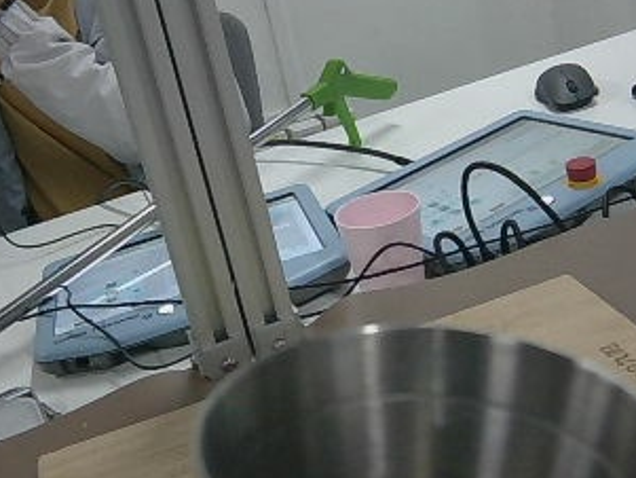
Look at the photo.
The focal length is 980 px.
Estimate depth: pixel (102, 415). Measure in millimetres. Return JSON.
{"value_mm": 600}
Which is the closer of the two, pixel (157, 474) or pixel (229, 299)? Return JSON.
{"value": "pixel (157, 474)"}
From the camera's point of view, is pixel (106, 358) or pixel (332, 180) farther away? Return JSON.
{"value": "pixel (332, 180)"}
